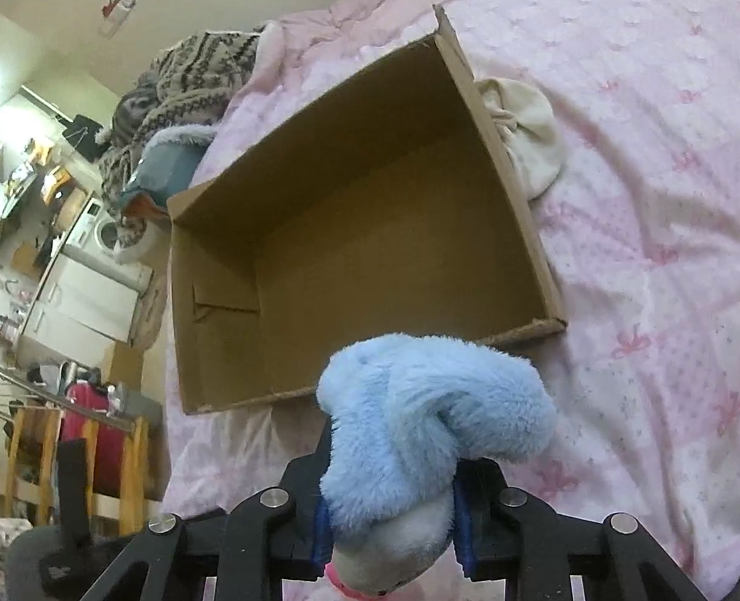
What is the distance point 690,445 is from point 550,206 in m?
0.201

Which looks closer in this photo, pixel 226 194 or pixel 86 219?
pixel 226 194

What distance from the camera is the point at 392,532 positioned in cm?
7.3

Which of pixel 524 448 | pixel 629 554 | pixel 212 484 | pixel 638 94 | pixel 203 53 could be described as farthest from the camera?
pixel 203 53

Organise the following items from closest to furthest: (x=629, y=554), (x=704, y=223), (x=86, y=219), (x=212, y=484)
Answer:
(x=629, y=554) < (x=704, y=223) < (x=212, y=484) < (x=86, y=219)

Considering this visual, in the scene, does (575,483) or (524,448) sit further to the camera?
(575,483)

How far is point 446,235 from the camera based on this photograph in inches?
10.59

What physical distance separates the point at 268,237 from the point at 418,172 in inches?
6.96

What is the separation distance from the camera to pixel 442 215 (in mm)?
273

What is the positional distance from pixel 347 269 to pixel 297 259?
0.063m

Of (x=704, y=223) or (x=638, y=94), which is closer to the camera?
(x=704, y=223)

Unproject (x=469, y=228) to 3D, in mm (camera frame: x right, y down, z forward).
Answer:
(71, -53, 259)

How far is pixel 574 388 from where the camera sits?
17.7cm

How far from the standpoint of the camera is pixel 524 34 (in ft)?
1.266

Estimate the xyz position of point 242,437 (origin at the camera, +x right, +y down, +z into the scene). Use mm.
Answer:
(-128, 132, 335)

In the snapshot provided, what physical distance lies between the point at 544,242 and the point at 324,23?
4.418 ft

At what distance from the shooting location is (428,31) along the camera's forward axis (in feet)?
1.924

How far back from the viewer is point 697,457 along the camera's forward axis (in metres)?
0.118

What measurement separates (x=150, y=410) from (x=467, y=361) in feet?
5.991

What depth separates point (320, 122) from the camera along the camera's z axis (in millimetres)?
242

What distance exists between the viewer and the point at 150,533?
5.9 cm

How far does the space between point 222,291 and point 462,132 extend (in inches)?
10.20

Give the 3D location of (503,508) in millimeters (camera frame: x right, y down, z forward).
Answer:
(29, 45, 68)
